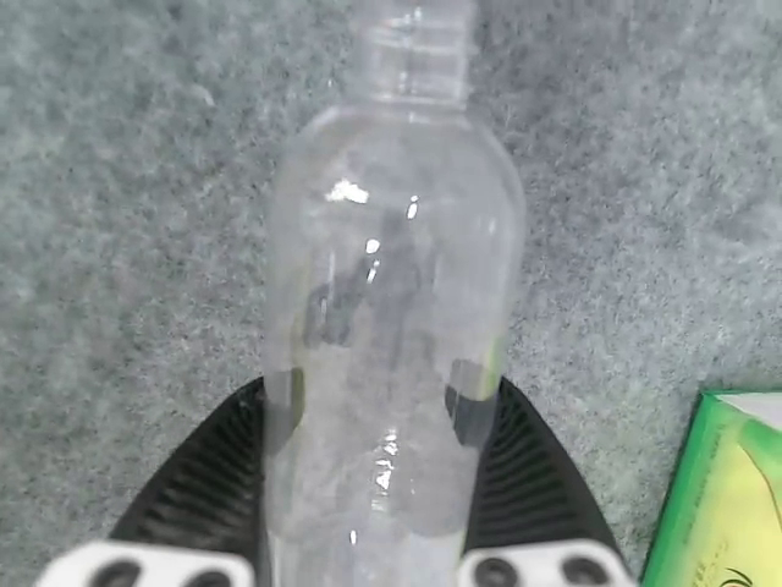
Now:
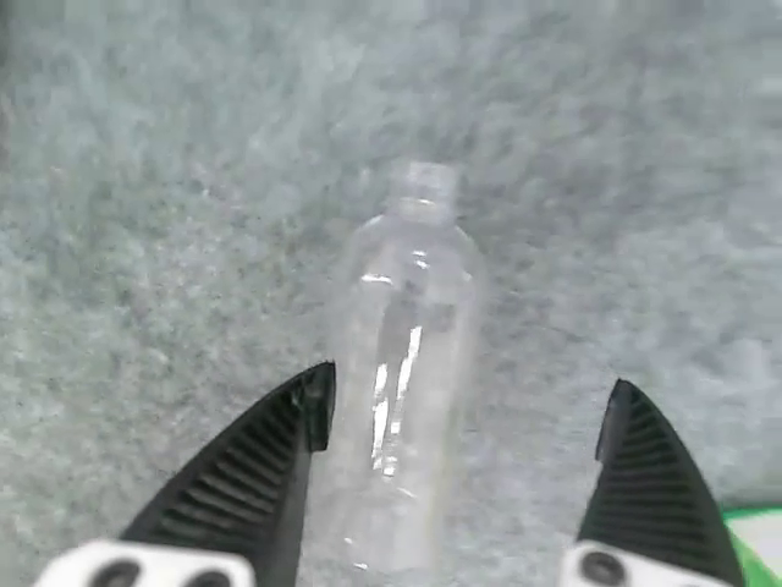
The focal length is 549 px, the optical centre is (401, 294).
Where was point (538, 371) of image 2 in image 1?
[586, 210]
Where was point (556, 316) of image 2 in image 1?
[614, 153]
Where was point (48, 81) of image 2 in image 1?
out of view
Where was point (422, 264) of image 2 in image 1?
moved
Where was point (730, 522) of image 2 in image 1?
[721, 399]
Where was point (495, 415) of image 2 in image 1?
[538, 252]
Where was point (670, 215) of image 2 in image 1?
[725, 72]
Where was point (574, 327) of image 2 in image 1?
[627, 169]
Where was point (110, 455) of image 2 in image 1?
[105, 221]
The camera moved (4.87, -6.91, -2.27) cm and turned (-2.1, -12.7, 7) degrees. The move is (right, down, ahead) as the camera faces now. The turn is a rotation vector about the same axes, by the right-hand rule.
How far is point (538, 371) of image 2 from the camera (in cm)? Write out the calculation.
In image 1: (586, 210)
Lens distortion: small
Without the rotation = (586, 210) rotated by (2.1, 12.7, -7) degrees = (722, 147)
Shift in y = 147 - 371 = -224 px
Pixels from centre = 147 - 294 = -147 px
Depth = (focal length × move down - pixels from centre × move ahead) / shift = (549 × (-6.91) - (-147) × (-2.27)) / (-224) = (-3793.59 - 333.69) / (-224) = -4127.28 / (-224) = 18.4 cm
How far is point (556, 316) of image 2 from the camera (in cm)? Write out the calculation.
In image 1: (614, 153)
Lens distortion: small
Without the rotation = (614, 153) rotated by (2.1, 12.7, -7) degrees = (749, 77)
Shift in y = 77 - 316 = -239 px
Pixels from centre = 77 - 294 = -217 px
Depth = (focal length × move down - pixels from centre × move ahead) / shift = (549 × (-6.91) - (-217) × (-2.27)) / (-239) = (-3793.59 - 492.59) / (-239) = -4286.18 / (-239) = 17.9 cm
